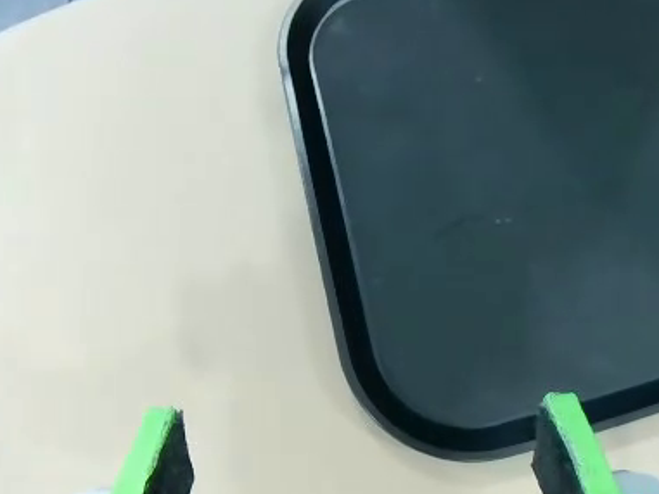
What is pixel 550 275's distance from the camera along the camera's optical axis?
0.912 ft

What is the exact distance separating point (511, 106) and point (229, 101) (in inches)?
5.80

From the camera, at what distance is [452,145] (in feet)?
0.984

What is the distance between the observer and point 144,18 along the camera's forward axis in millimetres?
348

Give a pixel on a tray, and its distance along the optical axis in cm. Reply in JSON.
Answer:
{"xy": [571, 164], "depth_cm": 29.0}

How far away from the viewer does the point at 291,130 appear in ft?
0.980

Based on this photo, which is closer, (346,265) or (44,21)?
(346,265)

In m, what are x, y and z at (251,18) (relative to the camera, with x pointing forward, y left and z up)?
(0.338, 0.045, 0.130)

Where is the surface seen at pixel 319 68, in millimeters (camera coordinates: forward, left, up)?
(319, 6, 94)

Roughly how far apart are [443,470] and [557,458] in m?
0.163

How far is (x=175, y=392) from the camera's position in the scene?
0.291 metres

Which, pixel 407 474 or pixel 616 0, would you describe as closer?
pixel 407 474

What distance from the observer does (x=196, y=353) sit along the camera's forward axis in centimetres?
29.4

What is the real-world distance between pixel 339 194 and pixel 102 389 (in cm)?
15.3

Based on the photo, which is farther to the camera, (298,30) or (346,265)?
(298,30)

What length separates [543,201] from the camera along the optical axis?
287 millimetres

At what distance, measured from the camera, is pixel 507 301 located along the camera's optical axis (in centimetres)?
27.7

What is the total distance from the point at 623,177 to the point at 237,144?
0.196m
